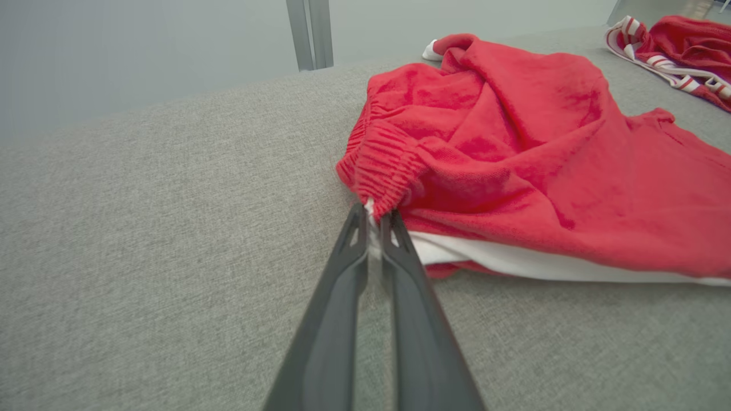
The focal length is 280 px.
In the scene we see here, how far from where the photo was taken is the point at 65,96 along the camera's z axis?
455 millimetres

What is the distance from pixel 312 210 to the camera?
16.0cm

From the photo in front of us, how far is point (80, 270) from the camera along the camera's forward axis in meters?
0.14

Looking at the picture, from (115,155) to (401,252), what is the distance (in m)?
0.23

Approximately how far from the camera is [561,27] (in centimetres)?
80.1

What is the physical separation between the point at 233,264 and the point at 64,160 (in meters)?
0.18

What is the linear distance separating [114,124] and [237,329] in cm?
24.0

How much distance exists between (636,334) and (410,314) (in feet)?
0.42

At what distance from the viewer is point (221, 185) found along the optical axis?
175 mm

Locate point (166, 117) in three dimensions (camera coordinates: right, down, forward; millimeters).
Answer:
(-176, -70, 244)

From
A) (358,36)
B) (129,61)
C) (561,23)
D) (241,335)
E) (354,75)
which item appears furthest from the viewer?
(561,23)

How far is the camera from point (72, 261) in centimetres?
13.9

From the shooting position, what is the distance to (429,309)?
0.06 meters

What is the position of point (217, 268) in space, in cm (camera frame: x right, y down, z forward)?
(-7.3, 3.6, 13.7)

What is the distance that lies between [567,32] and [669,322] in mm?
458

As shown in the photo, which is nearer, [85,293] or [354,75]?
[85,293]

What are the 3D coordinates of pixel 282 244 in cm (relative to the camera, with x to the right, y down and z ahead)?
(-4.2, 2.5, 14.5)

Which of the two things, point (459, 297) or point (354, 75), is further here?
point (354, 75)

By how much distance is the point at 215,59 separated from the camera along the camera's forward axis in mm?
518

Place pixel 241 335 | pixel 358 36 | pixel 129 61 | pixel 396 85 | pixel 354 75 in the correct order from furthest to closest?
pixel 358 36 → pixel 129 61 → pixel 354 75 → pixel 396 85 → pixel 241 335

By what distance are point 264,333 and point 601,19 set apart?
1.25m

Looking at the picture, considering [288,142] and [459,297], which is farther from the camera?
[288,142]

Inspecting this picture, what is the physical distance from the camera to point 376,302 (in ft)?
0.41
